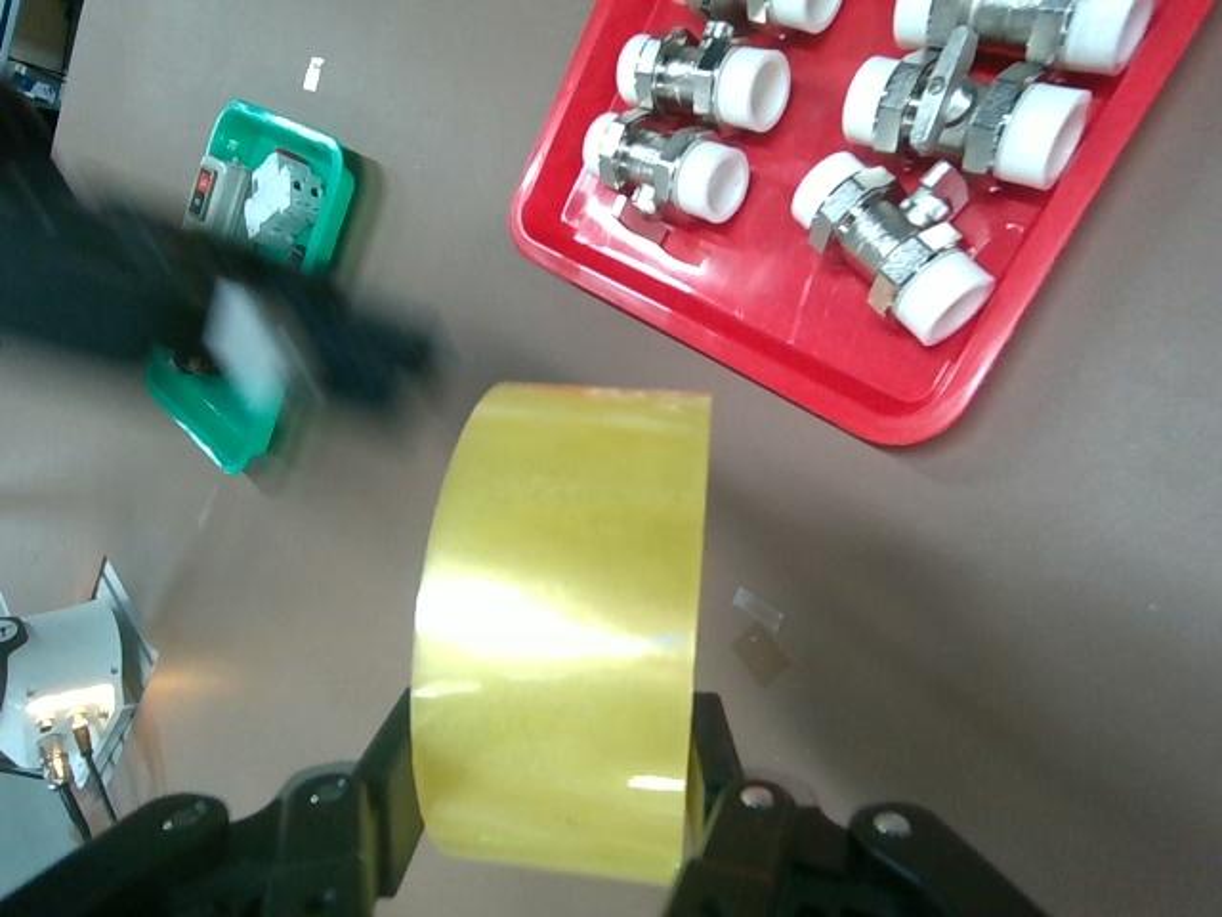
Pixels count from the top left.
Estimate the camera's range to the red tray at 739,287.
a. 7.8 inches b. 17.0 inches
b

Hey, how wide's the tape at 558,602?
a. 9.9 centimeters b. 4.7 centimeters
b

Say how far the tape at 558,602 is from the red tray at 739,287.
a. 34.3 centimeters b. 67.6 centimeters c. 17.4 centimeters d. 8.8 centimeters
a

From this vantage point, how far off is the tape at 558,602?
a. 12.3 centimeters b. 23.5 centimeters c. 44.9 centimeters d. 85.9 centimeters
a

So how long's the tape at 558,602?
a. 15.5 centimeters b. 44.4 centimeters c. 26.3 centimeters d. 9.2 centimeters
d

